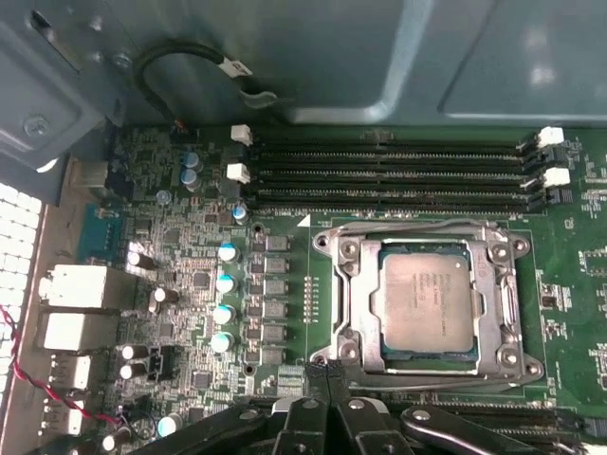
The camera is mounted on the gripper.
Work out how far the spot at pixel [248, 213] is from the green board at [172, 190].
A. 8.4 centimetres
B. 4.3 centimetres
B. 4.3 centimetres
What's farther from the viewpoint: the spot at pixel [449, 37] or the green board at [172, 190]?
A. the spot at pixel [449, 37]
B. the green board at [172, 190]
B. the green board at [172, 190]
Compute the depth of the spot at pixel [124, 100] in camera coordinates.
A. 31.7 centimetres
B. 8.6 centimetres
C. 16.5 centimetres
C. 16.5 centimetres
